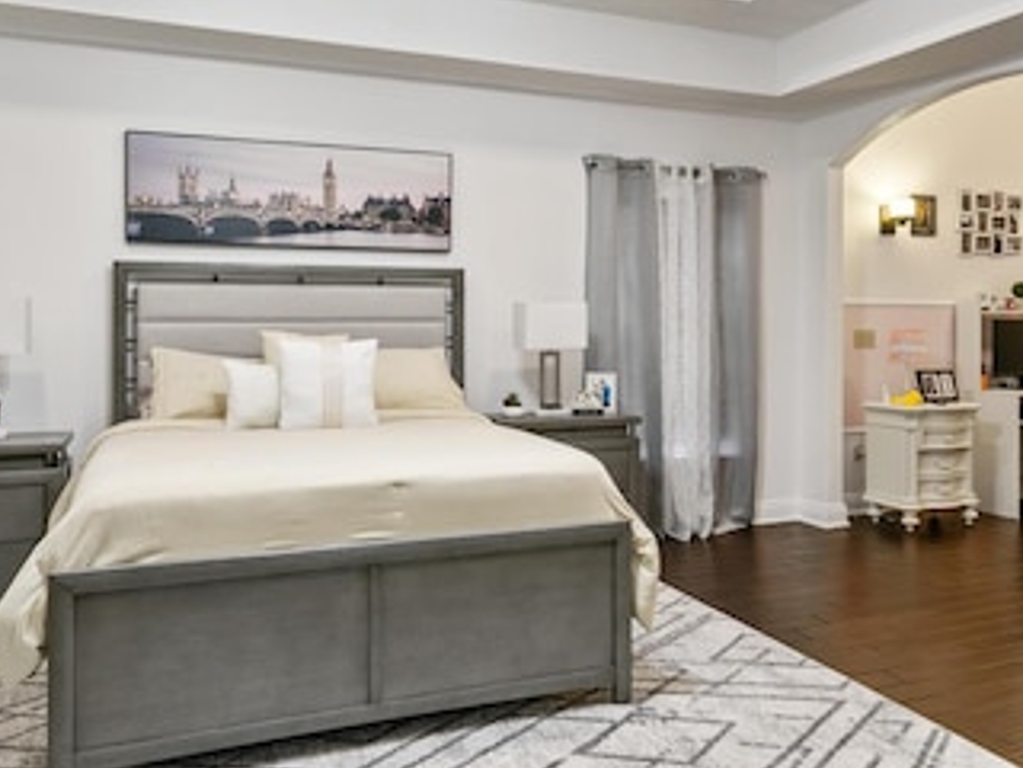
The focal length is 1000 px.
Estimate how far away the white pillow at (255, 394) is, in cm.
420.7
